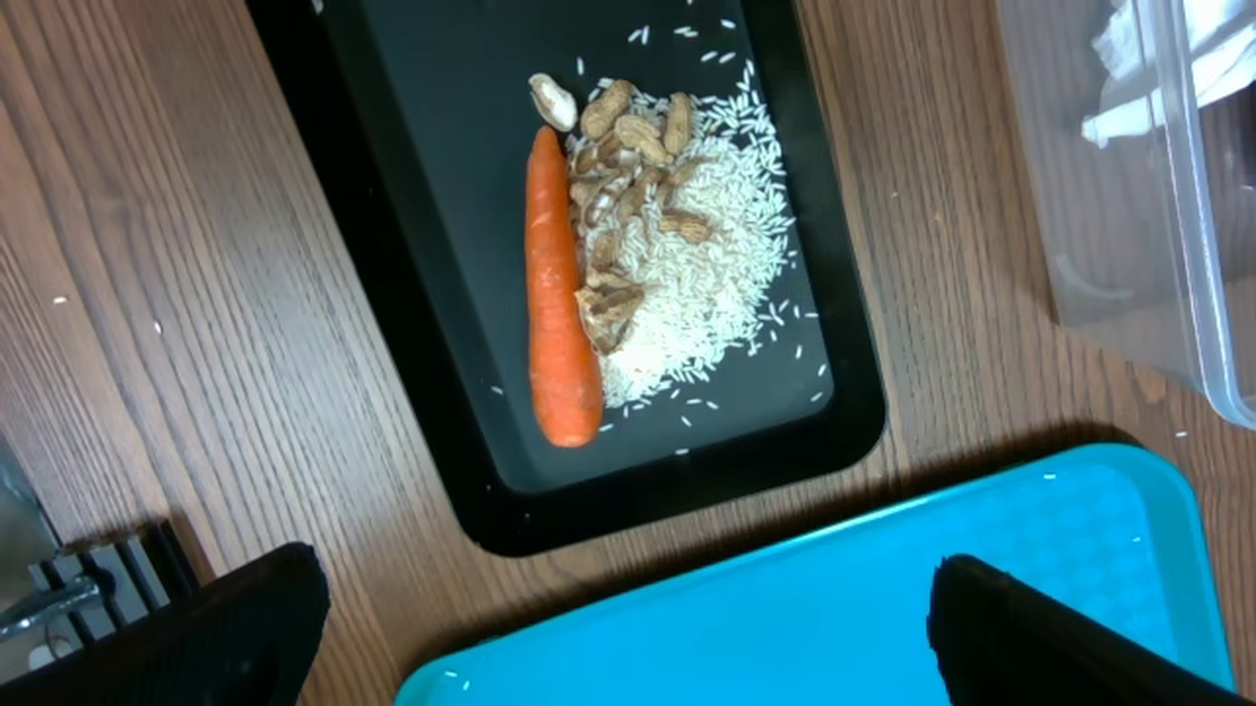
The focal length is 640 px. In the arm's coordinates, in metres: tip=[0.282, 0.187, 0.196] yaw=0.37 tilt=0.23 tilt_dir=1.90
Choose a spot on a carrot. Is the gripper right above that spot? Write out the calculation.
Carrot: at (564, 371)
Where the gripper would land: (625, 340)
Gap right in the picture ≈ -0.025 m
Gap up in the picture ≈ -0.013 m
Picture right, in the arm's axes = (cos(yaw), sin(yaw)) = (cos(0.37), sin(0.37)) = (0.932, 0.362)
Picture up, in the arm's axes = (-sin(yaw), cos(yaw)) = (-0.362, 0.932)
Move = gap right * picture right + gap up * picture up = -0.025 * (0.932, 0.362) + (-0.013) * (-0.362, 0.932) = (-0.019, -0.021) m
Goal = tip + move = (0.282, 0.187) + (-0.019, -0.021) = (0.263, 0.166) m
Length of the move = sqrt((-0.019)^2 + (-0.021)^2) = 0.028 m
Lined up (within 0.02 m)? 0.028 >= 0.02, so no
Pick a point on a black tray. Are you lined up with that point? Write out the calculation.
Black tray: at (403, 71)
Where the gripper would land: (625, 340)
Gap right in the picture ≈ -0.093 m
Gap up in the picture ≈ 0.110 m
Picture right, in the arm's axes = (cos(yaw), sin(yaw)) = (cos(0.37), sin(0.37)) = (0.932, 0.362)
Picture up, in the arm's axes = (-sin(yaw), cos(yaw)) = (-0.362, 0.932)
Move = gap right * picture right + gap up * picture up = -0.093 * (0.932, 0.362) + 0.110 * (-0.362, 0.932) = (-0.126, 0.069) m
Goal = tip + move = (0.282, 0.187) + (-0.126, 0.069) = (0.156, 0.256) m
Length of the move = sqrt((-0.126)^2 + 0.069^2) = 0.144 m
Lined up (within 0.02 m)? 0.144 >= 0.02, so no
